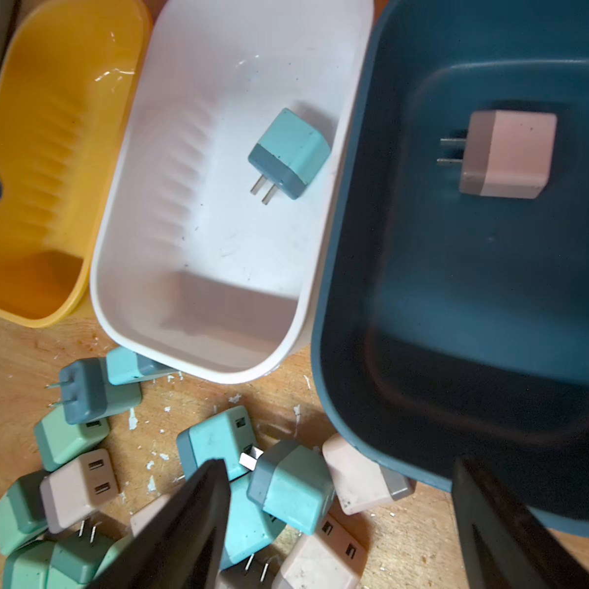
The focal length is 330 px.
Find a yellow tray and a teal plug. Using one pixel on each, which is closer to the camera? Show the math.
Yellow tray: at (57, 117), depth: about 32.4 cm
Teal plug: at (289, 154), depth: about 23.0 cm
Compare the depths: 23.0 < 32.4
Closer to the camera: teal plug
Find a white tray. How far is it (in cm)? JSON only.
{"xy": [204, 268], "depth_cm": 27.4}
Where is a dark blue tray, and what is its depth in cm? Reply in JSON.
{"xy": [528, 334], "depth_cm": 19.5}
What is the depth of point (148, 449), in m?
0.272
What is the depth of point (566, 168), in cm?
20.1
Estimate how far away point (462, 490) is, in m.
0.087
